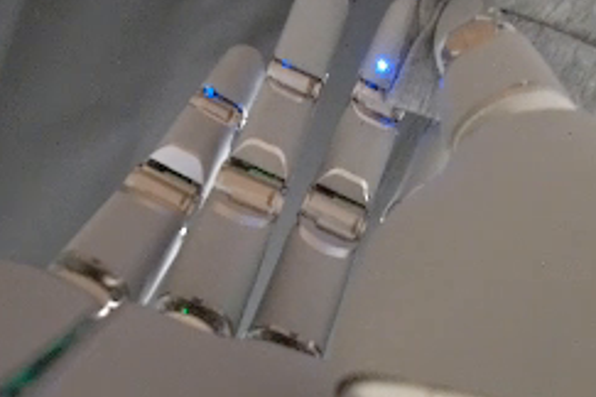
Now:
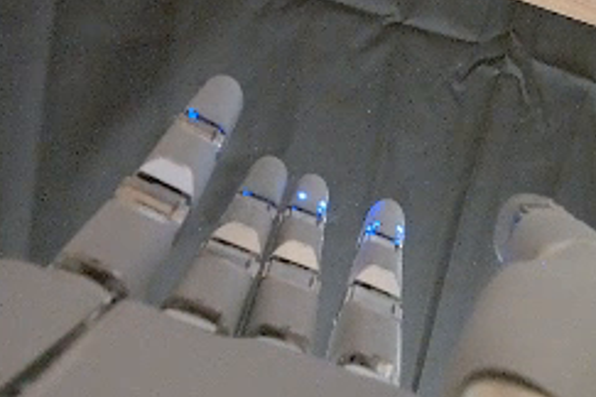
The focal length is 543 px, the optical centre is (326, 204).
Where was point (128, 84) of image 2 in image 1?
out of view
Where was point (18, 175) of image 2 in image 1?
out of view
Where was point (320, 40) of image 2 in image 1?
out of view
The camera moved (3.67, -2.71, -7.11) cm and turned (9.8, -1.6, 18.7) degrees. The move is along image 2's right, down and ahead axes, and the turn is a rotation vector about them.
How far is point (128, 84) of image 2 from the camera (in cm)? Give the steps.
Match in image 1: out of view, so can't triangulate
Depth by eye ≈ 44.3 cm
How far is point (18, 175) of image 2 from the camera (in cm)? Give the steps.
Match in image 1: out of view, so can't triangulate
Depth by eye ≈ 43.6 cm
